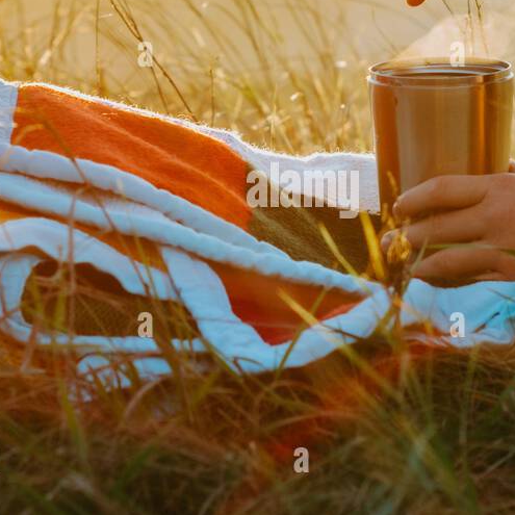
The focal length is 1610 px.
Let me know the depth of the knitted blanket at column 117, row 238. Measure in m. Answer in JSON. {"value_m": 0.885}
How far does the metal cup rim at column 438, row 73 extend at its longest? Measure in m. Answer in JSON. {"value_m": 0.082}
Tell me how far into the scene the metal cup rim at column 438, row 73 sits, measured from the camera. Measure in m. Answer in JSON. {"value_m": 0.911}
